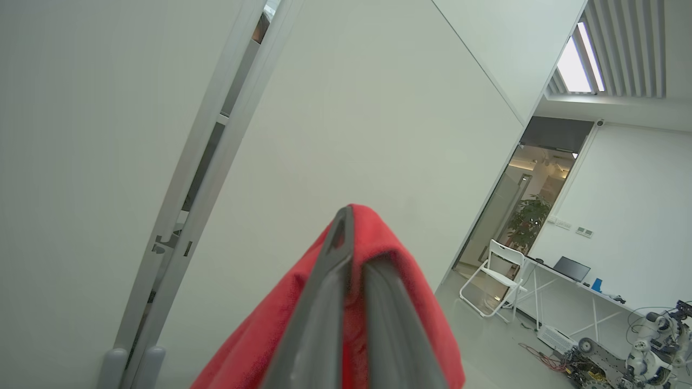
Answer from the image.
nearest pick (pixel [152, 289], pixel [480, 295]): Pixel [152, 289].
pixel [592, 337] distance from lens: 2.73m.
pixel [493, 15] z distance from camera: 0.77m.
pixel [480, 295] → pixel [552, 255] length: 1.04m.
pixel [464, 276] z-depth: 4.12m.
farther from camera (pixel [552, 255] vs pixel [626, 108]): Pixel [552, 255].
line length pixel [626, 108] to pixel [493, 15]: 3.36m.
